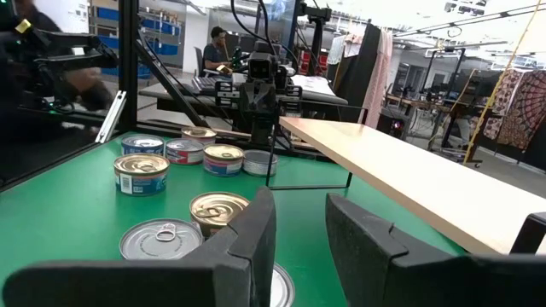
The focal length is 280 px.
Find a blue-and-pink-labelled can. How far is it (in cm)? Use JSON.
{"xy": [223, 161], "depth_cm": 56.6}
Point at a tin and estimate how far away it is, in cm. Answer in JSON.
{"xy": [162, 239], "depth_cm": 30.9}
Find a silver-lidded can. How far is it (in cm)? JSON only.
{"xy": [283, 289], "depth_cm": 26.4}
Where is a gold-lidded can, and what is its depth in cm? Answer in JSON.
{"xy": [217, 205], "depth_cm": 37.4}
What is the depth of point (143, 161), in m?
0.472
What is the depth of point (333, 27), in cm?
425.5
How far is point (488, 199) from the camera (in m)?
0.283
